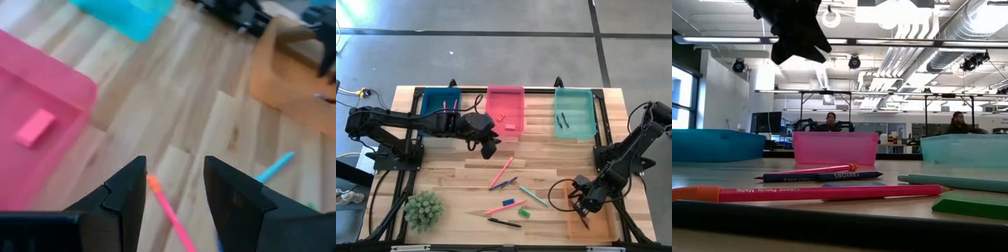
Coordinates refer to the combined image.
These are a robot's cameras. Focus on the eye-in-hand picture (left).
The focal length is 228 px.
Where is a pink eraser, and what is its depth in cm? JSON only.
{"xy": [35, 127], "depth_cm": 28.2}
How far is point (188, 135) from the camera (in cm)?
35.0
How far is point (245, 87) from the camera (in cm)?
43.1
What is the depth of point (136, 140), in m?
0.322
